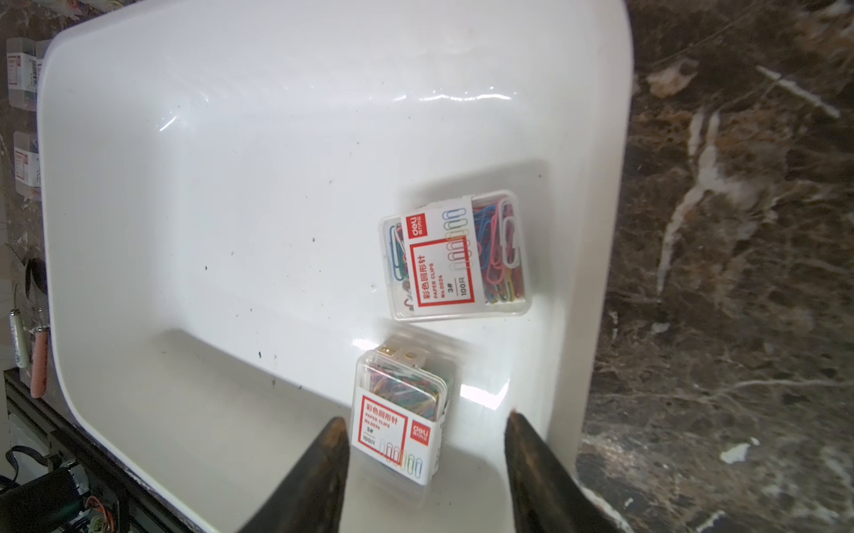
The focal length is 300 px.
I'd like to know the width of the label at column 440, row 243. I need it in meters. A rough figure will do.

I'd say 0.03 m.

